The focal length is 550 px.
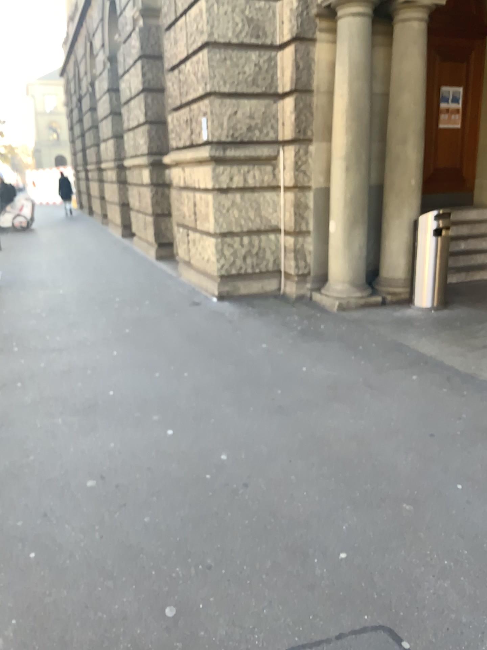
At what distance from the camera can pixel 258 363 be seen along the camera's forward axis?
14.3 ft

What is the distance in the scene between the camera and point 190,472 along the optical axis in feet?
9.36

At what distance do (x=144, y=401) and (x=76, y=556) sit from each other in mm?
1547

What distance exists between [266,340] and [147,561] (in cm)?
286

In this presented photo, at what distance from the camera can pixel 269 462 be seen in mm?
2941

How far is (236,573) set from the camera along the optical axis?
2127 millimetres

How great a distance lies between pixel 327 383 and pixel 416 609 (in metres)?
2.09

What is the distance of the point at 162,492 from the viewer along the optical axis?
2.67 meters

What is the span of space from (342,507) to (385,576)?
0.44 meters

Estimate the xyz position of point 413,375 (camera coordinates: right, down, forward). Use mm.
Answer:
(1263, 428, 4031)

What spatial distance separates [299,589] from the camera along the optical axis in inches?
80.8

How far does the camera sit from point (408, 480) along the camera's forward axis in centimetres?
274

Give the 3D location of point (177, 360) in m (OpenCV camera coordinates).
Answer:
(-0.53, 0.35, 4.44)

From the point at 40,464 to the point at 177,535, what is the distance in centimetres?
101

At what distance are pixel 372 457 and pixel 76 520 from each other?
1.55 meters

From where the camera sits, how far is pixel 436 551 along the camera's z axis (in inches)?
88.4

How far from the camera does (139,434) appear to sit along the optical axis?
10.7 ft

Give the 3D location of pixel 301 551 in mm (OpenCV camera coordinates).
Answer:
(245, 960, 2248)
